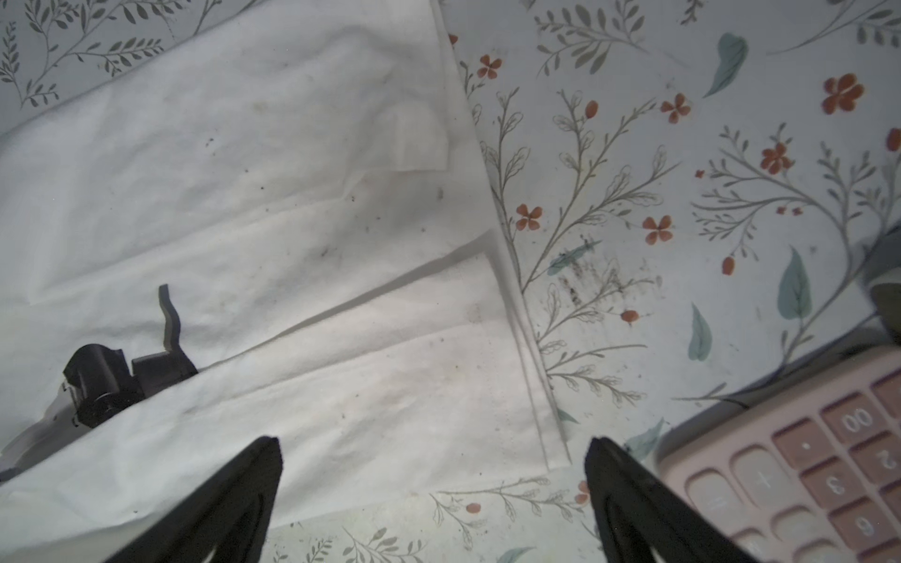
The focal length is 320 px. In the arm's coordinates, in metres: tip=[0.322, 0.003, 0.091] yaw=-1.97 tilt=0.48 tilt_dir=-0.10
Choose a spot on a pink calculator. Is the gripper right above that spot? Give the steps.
Pink calculator: at (804, 463)
Where the gripper would land: (454, 372)
Offset right in the image ≈ 0.153 m
Offset up in the image ≈ -0.028 m
Image right, in the arm's axes = (cos(yaw), sin(yaw)) = (cos(-1.97), sin(-1.97)) = (-0.389, -0.921)
Image up, in the arm's axes = (-sin(yaw), cos(yaw)) = (0.921, -0.389)
Move = offset right × image right + offset up × image up = 0.153 × (-0.389, -0.921) + (-0.028) × (0.921, -0.389) = (-0.085, -0.130) m
Target = tip + move = (0.322, 0.003) + (-0.085, -0.130) = (0.237, -0.127) m
Length of the move = √((-0.085)² + (-0.130)²) = 0.155 m
Lined up (within 0.02 m)? 0.155 ≥ 0.02, so no
